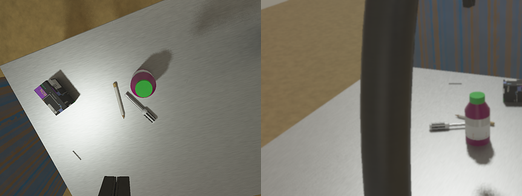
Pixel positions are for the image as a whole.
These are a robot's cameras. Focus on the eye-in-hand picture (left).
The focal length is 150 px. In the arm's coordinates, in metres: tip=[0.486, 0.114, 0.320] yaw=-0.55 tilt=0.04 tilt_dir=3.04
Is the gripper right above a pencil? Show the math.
Pencil: at (118, 99)
Where the gripper would land: (131, 94)
Gap right in the picture: about -0.031 m
Gap up in the picture: about -0.013 m
Picture right, in the arm's axes = (cos(yaw), sin(yaw)) = (cos(-0.55), sin(-0.55)) = (0.853, -0.523)
Picture up, in the arm's axes = (-sin(yaw), cos(yaw)) = (0.523, 0.853)
Move = gap right * picture right + gap up * picture up = -0.031 * (0.853, -0.523) + (-0.013) * (0.523, 0.853) = (-0.033, 0.005) m
Goal = tip + move = (0.486, 0.114) + (-0.033, 0.005) = (0.453, 0.119) m
Length of the move = sqrt((-0.033)^2 + 0.005^2) = 0.033 m
Lined up (within 0.02 m)? 0.033 >= 0.02, so no
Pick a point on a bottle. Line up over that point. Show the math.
Bottle: at (143, 83)
Where the gripper would land: (131, 94)
Gap right in the picture: about 0.023 m
Gap up in the picture: about 0.046 m
Picture right, in the arm's axes = (cos(yaw), sin(yaw)) = (cos(-0.55), sin(-0.55)) = (0.853, -0.523)
Picture up, in the arm's axes = (-sin(yaw), cos(yaw)) = (0.523, 0.853)
Move = gap right * picture right + gap up * picture up = 0.023 * (0.853, -0.523) + 0.046 * (0.523, 0.853) = (0.044, 0.027) m
Goal = tip + move = (0.486, 0.114) + (0.044, 0.027) = (0.530, 0.141) m
Length of the move = sqrt(0.044^2 + 0.027^2) = 0.052 m
Lined up already (within 0.02 m)? 0.052 >= 0.02, so no
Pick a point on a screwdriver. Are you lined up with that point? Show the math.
Screwdriver: at (143, 110)
Where the gripper would land: (131, 94)
Gap right in the picture: about 0.030 m
Gap up in the picture: about -0.038 m
Picture right, in the arm's axes = (cos(yaw), sin(yaw)) = (cos(-0.55), sin(-0.55)) = (0.853, -0.523)
Picture up, in the arm's axes = (-sin(yaw), cos(yaw)) = (0.523, 0.853)
Move = gap right * picture right + gap up * picture up = 0.030 * (0.853, -0.523) + (-0.038) * (0.523, 0.853) = (0.006, -0.048) m
Goal = tip + move = (0.486, 0.114) + (0.006, -0.048) = (0.492, 0.066) m
Length of the move = sqrt(0.006^2 + (-0.048)^2) = 0.048 m
Lined up (within 0.02 m)? 0.048 >= 0.02, so no
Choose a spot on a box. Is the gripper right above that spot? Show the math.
Box: at (54, 95)
Where the gripper would land: (131, 94)
Gap right in the picture: about -0.171 m
Gap up in the picture: about 0.003 m
Picture right, in the arm's axes = (cos(yaw), sin(yaw)) = (cos(-0.55), sin(-0.55)) = (0.853, -0.523)
Picture up, in the arm's axes = (-sin(yaw), cos(yaw)) = (0.523, 0.853)
Move = gap right * picture right + gap up * picture up = -0.171 * (0.853, -0.523) + 0.003 * (0.523, 0.853) = (-0.144, 0.092) m
Goal = tip + move = (0.486, 0.114) + (-0.144, 0.092) = (0.342, 0.206) m
Length of the move = sqrt((-0.144)^2 + 0.092^2) = 0.171 m
Lined up (within 0.02 m)? 0.171 >= 0.02, so no
